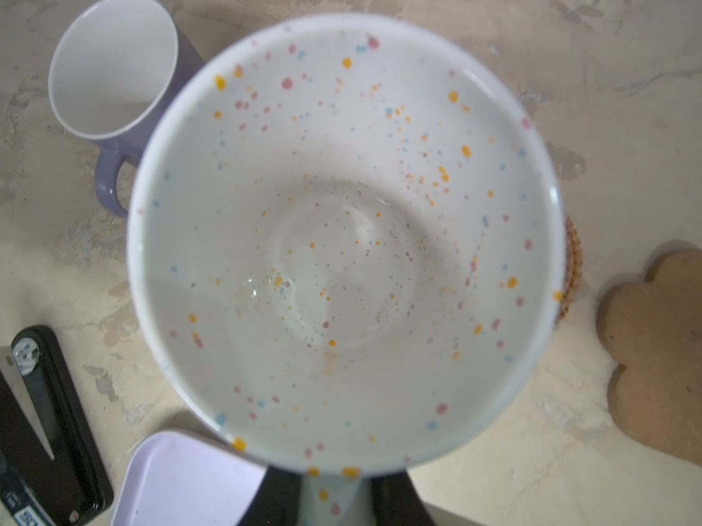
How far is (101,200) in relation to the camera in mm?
175

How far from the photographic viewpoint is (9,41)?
0.298m

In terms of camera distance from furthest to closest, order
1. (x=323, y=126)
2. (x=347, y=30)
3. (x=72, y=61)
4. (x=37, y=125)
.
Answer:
1. (x=37, y=125)
2. (x=72, y=61)
3. (x=323, y=126)
4. (x=347, y=30)

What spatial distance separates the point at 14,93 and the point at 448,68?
0.455m

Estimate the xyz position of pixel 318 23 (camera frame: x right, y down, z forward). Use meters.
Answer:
(-0.007, -0.046, 0.059)

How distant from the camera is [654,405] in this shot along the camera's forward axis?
0.638ft

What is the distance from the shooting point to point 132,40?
186 millimetres

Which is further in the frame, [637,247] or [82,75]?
[637,247]

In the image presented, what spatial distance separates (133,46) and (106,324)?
20.3 centimetres

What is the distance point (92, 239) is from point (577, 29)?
0.435 meters

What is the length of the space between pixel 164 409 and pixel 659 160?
1.324 feet

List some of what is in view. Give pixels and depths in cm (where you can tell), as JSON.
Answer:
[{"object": "paw-shaped cork coaster", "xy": [685, 360], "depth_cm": 19.6}, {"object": "rattan coaster", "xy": [572, 268]}]

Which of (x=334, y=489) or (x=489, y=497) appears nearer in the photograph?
(x=334, y=489)

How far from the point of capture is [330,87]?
0.241 ft

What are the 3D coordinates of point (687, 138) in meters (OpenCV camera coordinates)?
(0.233, -0.082, 0.218)

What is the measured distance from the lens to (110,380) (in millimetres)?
236

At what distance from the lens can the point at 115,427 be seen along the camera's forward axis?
23.1cm

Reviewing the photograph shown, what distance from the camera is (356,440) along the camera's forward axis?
0.065 meters
